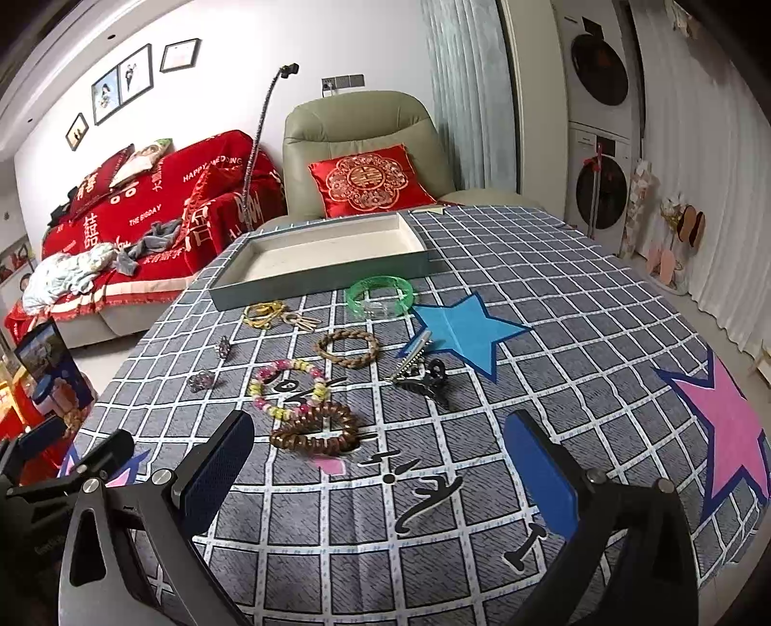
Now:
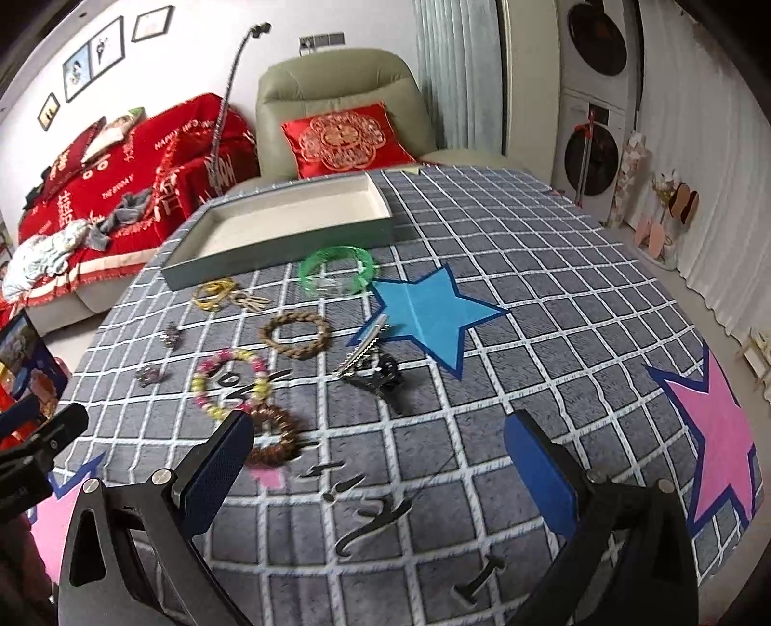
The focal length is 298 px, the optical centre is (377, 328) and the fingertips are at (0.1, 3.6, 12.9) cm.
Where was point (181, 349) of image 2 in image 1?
[233, 361]
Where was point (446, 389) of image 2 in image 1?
[485, 390]
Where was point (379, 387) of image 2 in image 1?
[429, 387]
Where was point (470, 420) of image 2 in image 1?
[506, 413]
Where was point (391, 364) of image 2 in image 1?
[439, 368]
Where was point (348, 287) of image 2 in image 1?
[392, 310]
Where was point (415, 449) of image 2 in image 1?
[462, 437]
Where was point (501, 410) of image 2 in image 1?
[532, 405]
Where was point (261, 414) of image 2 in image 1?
[324, 411]
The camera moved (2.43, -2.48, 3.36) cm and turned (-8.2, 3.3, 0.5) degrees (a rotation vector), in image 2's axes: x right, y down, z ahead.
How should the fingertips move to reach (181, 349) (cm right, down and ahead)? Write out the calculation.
Match in image 1: (233, 361)
Lens distortion: too large to triangulate
Depth by eye ≈ 23.6 cm
Right of the camera ≈ -18.5 cm
Down from the camera ≈ 2.0 cm
Offset = (right, down, depth) - fingertips = (-18.5, 2.0, 23.6) - (0.1, 3.6, 12.9) = (-18.6, -1.6, 10.7) cm
Between the fingers? no
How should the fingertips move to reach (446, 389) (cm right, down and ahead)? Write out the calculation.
Match in image 1: (485, 390)
Lens distortion: small
Without the rotation = (485, 390) rotated by (8.2, -3.3, -0.5) degrees = (464, 345)
Disparity in y = 345 - 389 = -44 px
Pixels from centre = 345 - 328 = 17 px
Depth = (focal length · move down - pixels from centre · move ahead) / disparity = (298 · (-2.48) - 17 · 3.36) / (-44) = (-739.04 - 57.12) / (-44) = -796.16 / (-44) = 18.1 cm
Right of the camera ≈ 4.4 cm
Down from the camera ≈ 3.9 cm
Offset = (right, down, depth) - fingertips = (4.4, 3.9, 18.1) - (0.1, 3.6, 12.9) = (4.3, 0.3, 5.2) cm
Between the fingers? no
